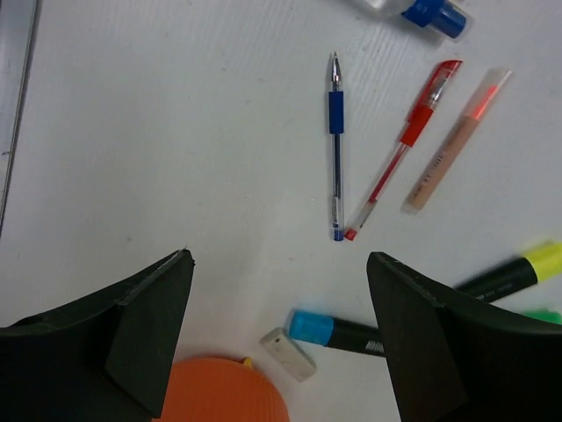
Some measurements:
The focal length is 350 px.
The side-to-side move that centers the gripper on the white eraser is 0.3 cm to the right.
Along where the gripper points, the separation between its tips and the white eraser is 2.3 cm.
